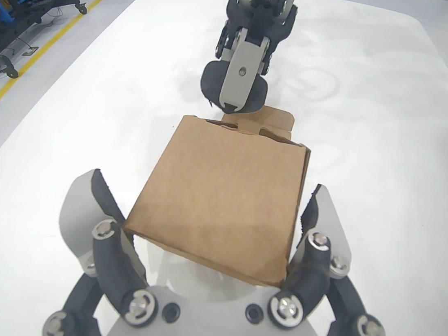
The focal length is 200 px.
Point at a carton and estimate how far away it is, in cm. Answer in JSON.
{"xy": [230, 202], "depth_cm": 9.6}
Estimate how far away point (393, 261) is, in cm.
15.5
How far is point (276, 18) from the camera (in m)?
0.132
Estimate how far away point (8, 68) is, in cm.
131.2
